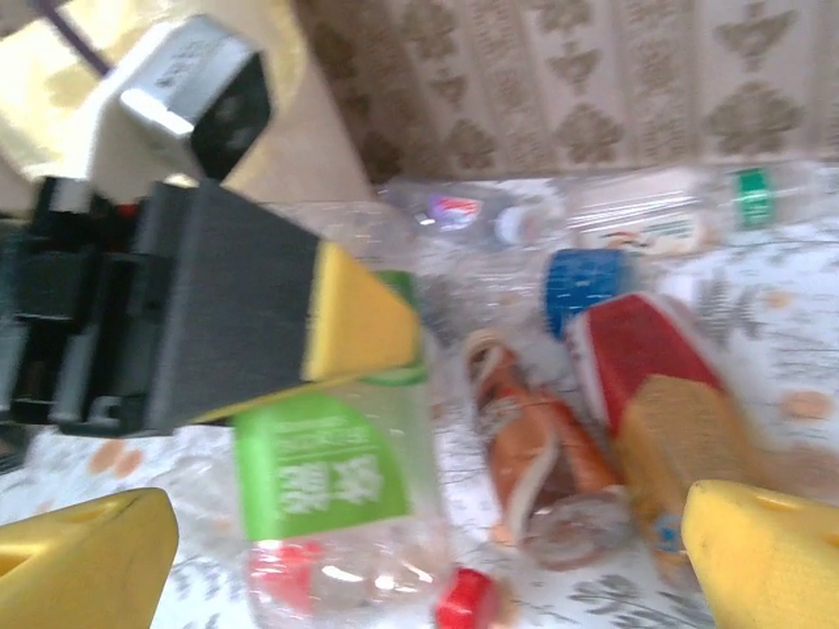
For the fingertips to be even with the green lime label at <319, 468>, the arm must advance 37 mm.
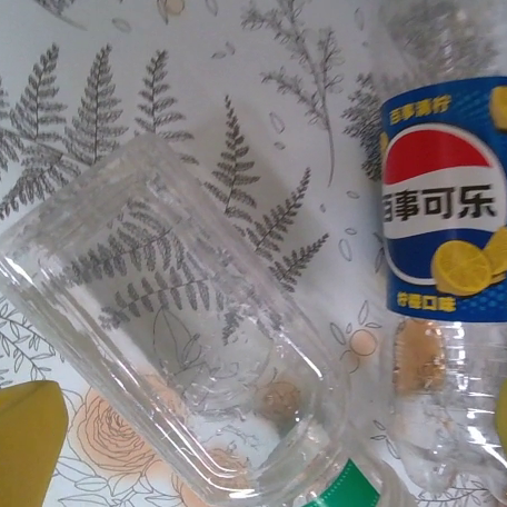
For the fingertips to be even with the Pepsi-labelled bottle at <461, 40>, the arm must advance 149 mm.
